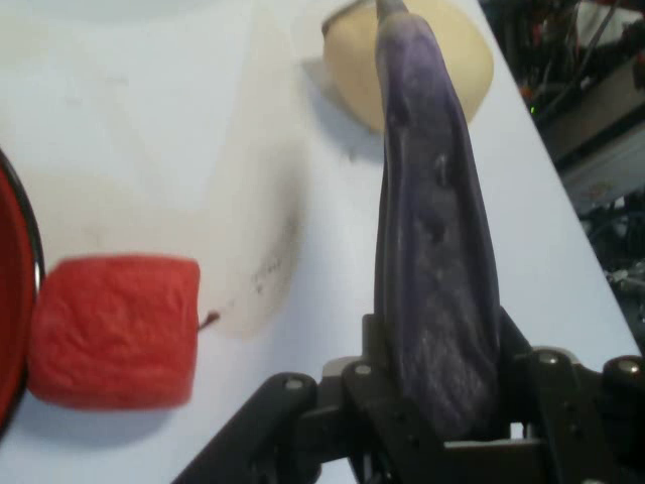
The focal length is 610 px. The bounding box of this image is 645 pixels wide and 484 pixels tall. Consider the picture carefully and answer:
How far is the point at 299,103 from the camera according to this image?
34.8 cm

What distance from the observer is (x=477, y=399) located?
14.9cm

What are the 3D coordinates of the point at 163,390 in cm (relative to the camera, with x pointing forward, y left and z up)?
(22.9, 5.9, -5.6)

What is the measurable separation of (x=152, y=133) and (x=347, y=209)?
0.111 m

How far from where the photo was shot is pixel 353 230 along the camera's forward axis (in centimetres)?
33.5

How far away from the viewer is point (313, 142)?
0.343 metres

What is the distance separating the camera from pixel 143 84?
1.064 ft

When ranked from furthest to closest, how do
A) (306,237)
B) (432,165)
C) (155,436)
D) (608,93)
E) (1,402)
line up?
(608,93) → (306,237) → (155,436) → (1,402) → (432,165)

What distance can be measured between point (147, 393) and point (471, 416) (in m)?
0.129

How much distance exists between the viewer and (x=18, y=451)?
26.1cm

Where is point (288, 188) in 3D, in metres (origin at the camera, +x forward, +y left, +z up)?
(0.331, 0.019, 0.029)

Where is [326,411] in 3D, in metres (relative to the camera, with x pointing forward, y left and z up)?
(0.128, -0.001, -0.036)

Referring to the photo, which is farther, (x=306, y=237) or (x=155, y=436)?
(x=306, y=237)

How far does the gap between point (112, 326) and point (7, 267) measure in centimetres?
6.6

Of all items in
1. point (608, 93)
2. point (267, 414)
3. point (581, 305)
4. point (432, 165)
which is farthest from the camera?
point (608, 93)

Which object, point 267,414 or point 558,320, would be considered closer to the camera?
point 267,414

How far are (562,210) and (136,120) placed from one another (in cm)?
25.7

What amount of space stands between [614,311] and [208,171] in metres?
0.254

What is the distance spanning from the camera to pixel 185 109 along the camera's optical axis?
12.89 inches

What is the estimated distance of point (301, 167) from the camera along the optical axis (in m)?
0.337

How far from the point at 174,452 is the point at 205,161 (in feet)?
0.474

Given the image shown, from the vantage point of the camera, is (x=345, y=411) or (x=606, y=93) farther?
(x=606, y=93)

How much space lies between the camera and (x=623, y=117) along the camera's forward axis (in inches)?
25.04
